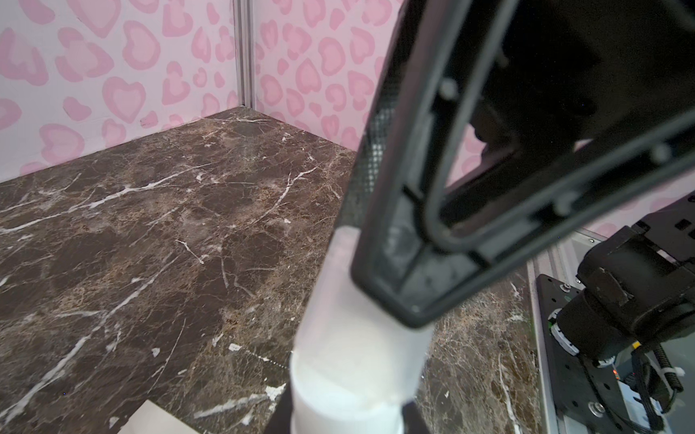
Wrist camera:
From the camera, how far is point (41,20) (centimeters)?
That's 37.0 centimeters.
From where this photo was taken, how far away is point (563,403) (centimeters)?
Close to 27.4 centimeters.
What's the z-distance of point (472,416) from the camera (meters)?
Roughly 0.258 meters.
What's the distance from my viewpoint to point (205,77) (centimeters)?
Around 62.4 centimeters.
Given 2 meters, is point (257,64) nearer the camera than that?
yes
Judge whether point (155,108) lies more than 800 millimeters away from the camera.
no
